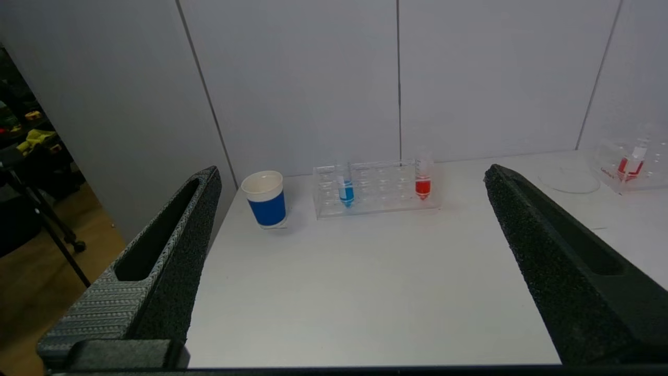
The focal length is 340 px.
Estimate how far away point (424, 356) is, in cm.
41.2
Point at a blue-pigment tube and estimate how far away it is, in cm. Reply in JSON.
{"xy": [345, 192], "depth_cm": 66.3}
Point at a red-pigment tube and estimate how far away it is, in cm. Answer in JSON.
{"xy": [423, 186], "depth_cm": 63.1}
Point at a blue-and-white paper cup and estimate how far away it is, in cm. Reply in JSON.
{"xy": [266, 200], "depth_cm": 62.5}
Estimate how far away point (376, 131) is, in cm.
76.0
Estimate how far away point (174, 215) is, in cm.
9.2
